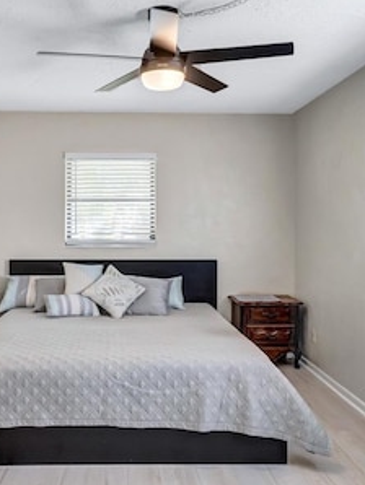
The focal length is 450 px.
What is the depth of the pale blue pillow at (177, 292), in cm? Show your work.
Edges: (175, 276), (177, 309)
Physical size ≈ 32.1 cm
Size in pixels = √((177 - 175)² + (309 - 276)²) = 33 px
Depth = focal length · physical size / size in pixels = 450 · 32.1 / 33 = 437.7 cm
